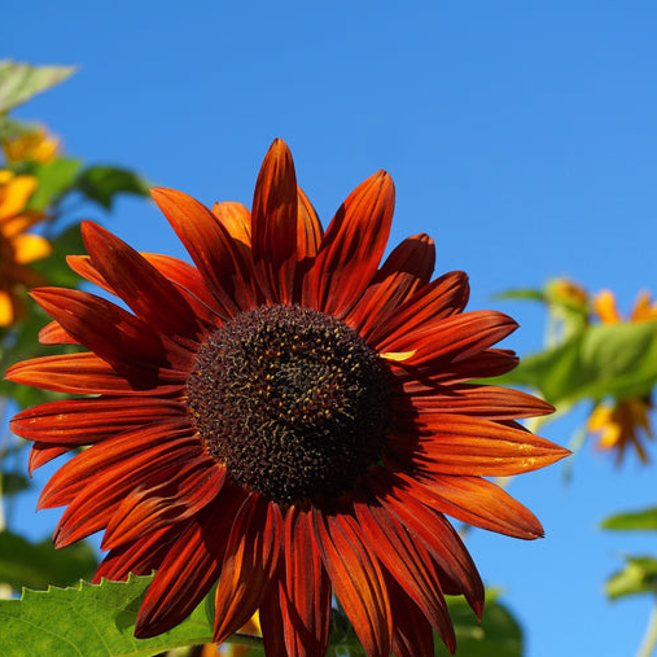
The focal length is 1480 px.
how wide would u say the flower disc florets near 289,403 is
(Unit: mm)
=> 52 mm
how wide would u say the sunflower near 284,424 is
(Unit: mm)
=> 145 mm
I want to know how far the dark red petal near 301,605 is from the camera. (Unit: mm)
=> 371 mm
Report the depth value at the flower disc florets near 289,403. (Unit: mm)
=> 408 mm
